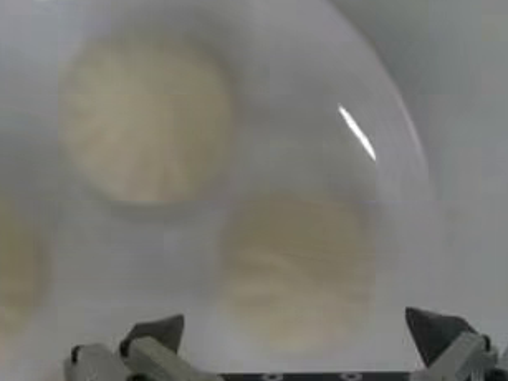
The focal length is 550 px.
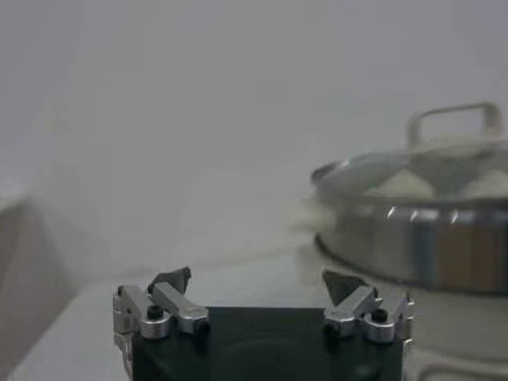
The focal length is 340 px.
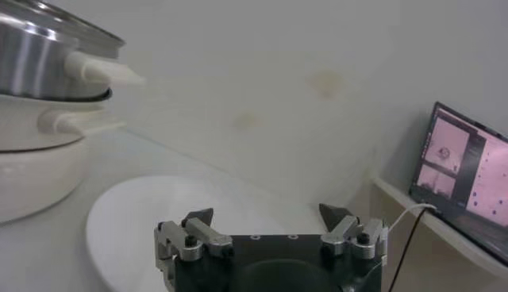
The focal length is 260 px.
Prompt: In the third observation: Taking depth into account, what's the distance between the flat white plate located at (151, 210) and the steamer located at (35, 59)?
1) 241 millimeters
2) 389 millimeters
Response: 1

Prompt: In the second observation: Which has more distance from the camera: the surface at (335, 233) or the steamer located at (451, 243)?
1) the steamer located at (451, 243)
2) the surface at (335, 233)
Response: 2

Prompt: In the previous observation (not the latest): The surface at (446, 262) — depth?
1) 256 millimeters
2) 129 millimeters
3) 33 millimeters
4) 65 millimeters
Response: 1

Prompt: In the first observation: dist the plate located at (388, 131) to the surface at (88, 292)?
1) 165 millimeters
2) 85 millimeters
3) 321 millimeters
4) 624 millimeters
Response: 1

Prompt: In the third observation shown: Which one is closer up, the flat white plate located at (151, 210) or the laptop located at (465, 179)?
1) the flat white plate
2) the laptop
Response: 1

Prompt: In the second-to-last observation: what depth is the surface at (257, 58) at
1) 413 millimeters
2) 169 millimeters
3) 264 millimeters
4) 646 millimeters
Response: 4

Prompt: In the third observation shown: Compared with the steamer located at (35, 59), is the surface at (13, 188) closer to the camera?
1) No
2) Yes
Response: 1

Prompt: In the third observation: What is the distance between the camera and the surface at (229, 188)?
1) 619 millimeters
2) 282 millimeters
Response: 1

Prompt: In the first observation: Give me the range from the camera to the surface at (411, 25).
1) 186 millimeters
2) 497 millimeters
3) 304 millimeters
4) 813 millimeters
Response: 3

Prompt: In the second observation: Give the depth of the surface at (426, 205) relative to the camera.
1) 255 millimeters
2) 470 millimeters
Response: 1

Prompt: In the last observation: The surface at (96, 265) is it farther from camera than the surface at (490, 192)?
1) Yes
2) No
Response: 2

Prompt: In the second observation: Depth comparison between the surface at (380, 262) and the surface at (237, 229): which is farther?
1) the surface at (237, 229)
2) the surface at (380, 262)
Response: 1

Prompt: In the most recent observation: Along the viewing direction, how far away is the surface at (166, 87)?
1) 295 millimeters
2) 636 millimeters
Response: 2

